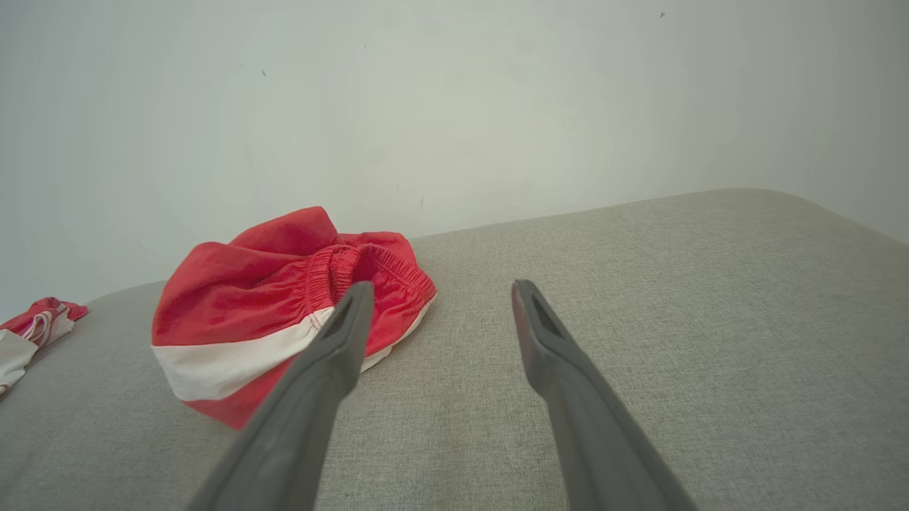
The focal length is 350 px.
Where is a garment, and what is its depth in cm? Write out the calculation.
Location: (270, 298)
Endpoints: (159, 364), (411, 248)
Apparent size = sqrt((411 - 159)^2 + (364 - 248)^2) = 277 px
Real size ≈ 19.8 cm
Depth = focal length * real size / apparent size = 350 * 19.8 / 277 = 25.0 cm
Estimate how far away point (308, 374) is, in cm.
7.4
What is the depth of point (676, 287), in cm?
26.7
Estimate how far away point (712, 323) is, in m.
0.229
